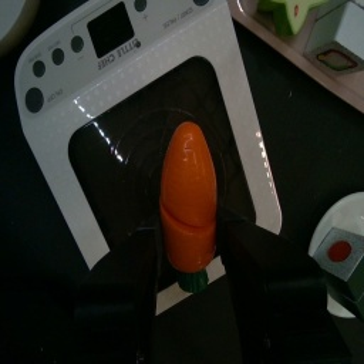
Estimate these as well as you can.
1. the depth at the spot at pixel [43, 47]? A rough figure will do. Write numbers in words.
Fifteen centimetres
